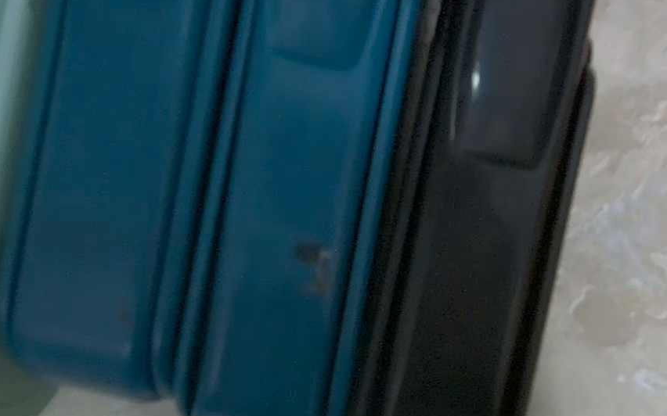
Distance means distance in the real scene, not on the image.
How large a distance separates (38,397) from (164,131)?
5.8 centimetres

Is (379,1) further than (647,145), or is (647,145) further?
(647,145)

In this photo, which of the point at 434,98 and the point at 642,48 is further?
the point at 642,48

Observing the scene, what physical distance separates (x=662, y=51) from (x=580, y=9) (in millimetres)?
42

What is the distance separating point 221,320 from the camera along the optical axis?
8.3 cm

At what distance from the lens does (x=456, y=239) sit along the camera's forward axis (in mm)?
75

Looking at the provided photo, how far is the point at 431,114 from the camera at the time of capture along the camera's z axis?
0.078 metres

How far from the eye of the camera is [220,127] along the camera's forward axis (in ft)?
0.277

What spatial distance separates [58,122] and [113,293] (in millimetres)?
24

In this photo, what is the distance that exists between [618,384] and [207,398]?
7.9 centimetres

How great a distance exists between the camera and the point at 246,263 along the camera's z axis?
0.270ft

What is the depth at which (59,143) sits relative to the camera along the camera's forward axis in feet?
0.284

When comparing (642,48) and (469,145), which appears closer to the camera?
(469,145)

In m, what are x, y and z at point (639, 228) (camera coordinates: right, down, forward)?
(0.063, 0.004, 0.098)

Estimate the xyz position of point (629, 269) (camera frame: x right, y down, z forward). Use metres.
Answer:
(0.061, 0.012, 0.099)

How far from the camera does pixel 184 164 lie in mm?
85

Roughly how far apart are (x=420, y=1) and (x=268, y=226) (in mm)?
39

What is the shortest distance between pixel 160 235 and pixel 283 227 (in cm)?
1.8

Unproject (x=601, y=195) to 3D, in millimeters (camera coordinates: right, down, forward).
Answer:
(55, -3, 100)

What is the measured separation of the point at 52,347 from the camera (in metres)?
0.089

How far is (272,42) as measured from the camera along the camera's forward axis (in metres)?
0.080
